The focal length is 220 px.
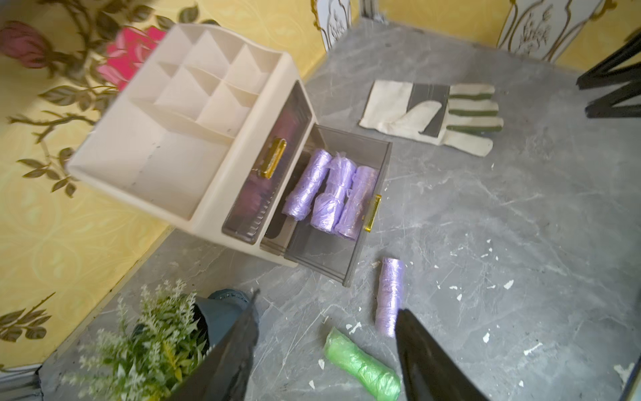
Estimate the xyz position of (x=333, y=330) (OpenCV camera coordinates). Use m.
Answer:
(0.016, 0.194, 0.340)

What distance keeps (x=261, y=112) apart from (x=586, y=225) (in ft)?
1.574

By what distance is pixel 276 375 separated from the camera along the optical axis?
0.361 m

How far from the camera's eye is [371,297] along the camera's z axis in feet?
1.207

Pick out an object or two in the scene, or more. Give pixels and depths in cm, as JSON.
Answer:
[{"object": "open drawer", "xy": [350, 139], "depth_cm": 32.1}]

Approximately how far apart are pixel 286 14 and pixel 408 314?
0.615 metres

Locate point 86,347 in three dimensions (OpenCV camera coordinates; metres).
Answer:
(-0.492, 0.299, 0.465)

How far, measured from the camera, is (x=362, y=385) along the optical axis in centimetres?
33.0

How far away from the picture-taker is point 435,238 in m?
0.375

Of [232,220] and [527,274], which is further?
[527,274]

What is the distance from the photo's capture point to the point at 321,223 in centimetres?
31.0

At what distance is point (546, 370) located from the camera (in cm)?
28.5

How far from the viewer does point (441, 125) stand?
43.8 cm

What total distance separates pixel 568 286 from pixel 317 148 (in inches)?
15.72

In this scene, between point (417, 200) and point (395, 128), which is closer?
point (417, 200)

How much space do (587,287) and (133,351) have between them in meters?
0.574

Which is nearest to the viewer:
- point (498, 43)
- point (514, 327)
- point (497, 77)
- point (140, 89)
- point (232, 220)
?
point (232, 220)

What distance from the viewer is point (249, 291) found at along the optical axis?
0.422m
